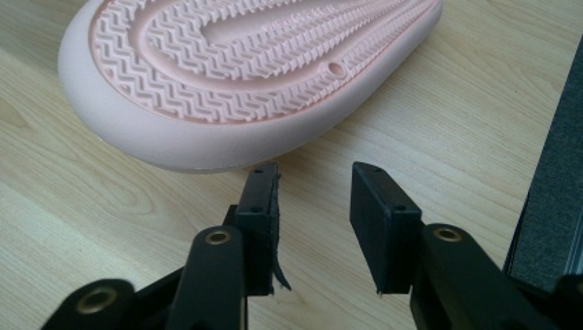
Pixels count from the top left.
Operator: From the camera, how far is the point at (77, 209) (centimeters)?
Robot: 20.1 centimeters
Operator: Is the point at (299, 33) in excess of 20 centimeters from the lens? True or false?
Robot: False
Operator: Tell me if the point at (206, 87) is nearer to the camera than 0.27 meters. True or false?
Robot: True
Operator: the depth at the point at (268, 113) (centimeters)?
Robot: 11.8 centimeters
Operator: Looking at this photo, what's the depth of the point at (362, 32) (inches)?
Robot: 6.5 inches
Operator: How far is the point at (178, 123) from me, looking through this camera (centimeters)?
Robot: 10.8 centimeters
